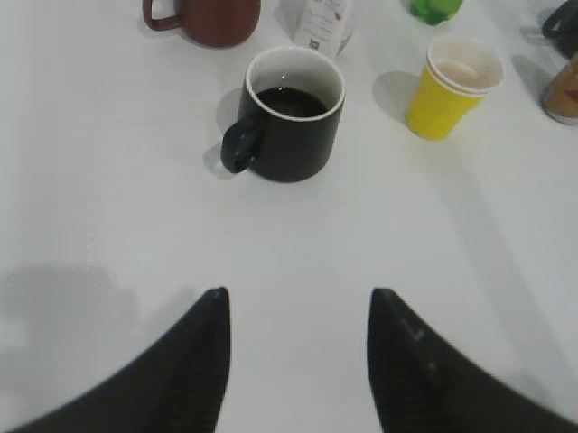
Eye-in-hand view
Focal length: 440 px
* **farther of point column 414, row 109 and point column 518, row 380:** point column 414, row 109
* **point column 316, row 241 camera range:** 38cm
* **d(point column 172, row 341, point column 316, row 241):** 29cm
* **point column 149, row 334 vs point column 97, row 174 nearer camera:** point column 149, row 334
* **lens-to-point column 172, row 341 distance:** 9cm
